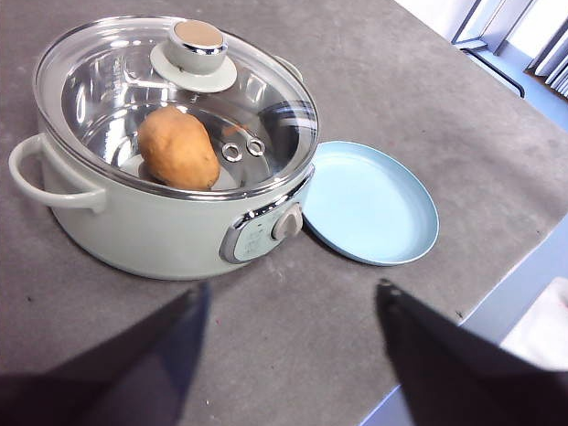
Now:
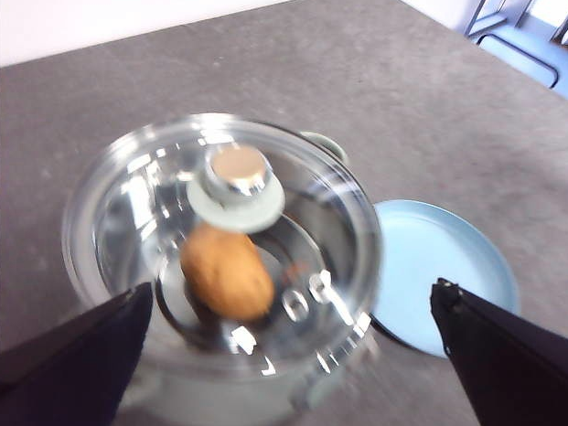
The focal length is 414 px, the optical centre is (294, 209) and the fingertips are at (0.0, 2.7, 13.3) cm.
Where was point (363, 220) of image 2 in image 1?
[307, 121]
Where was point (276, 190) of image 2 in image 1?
[231, 72]
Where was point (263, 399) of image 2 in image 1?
[194, 235]
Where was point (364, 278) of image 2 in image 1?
[299, 160]
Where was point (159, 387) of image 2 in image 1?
[104, 203]
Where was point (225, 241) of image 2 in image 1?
[181, 120]
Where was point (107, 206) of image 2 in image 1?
[79, 68]
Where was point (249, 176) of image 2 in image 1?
[206, 45]
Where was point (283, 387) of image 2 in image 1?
[210, 222]
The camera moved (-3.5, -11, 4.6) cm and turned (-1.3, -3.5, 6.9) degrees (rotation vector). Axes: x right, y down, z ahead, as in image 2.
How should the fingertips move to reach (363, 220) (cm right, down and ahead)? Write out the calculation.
Same point in image 1: (307, 121)
Lens distortion: small
With the camera's turn undone = (307, 121) rotated by (1.3, 3.5, -6.9) degrees = (321, 108)
Shift in y = 108 − 220 = -112 px
Pixels from centre = 108 − 209 = -101 px
Depth = (focal length × move down − pixels from centre × move ahead) / shift = (414 × (-11) − (-101) × 4.6) / (-112) = (-4554 − (-464.6)) / (-112) = -4089.4 / (-112) = 36.5 cm
Right of the camera = (x − centre x) × depth / focal length = (363 − 294) × 36.5 / 414 = 6.1 cm
Down from the camera = (y − centre y) × depth / focal length = (220 − 209) × 36.5 / 414 = 1.0 cm
From the fingertips = (right, down, depth) − fingertips = (6.1, 1.0, 36.5) − (0.0, 2.7, 13.3) = (6.1, -1.7, 23.2) cm
Would the fingertips close on that exact spot? no
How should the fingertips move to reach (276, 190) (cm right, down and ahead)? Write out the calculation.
Same point in image 1: (231, 72)
Lens distortion: small
With the camera's turn undone = (231, 72) rotated by (1.3, 3.5, -6.9) degrees = (240, 70)
Shift in y = 70 − 190 = -120 px
Pixels from centre = 70 − 209 = -139 px
Depth = (focal length × move down − pixels from centre × move ahead) / shift = (414 × (-11) − (-139) × 4.6) / (-120) = (-4554 − (-639.4)) / (-120) = -3914.6 / (-120) = 32.6 cm
Right of the camera = (x − centre x) × depth / focal length = (276 − 294) × 32.6 / 414 = -1.4 cm
Down from the camera = (y − centre y) × depth / focal length = (190 − 209) × 32.6 / 414 = -1.5 cm
From the fingertips = (right, down, depth) − fingertips = (-1.4, -1.5, 32.6) − (0.0, 2.7, 13.3) = (-1.4, -4.2, 19.3) cm
Would the fingertips close on that exact spot? no
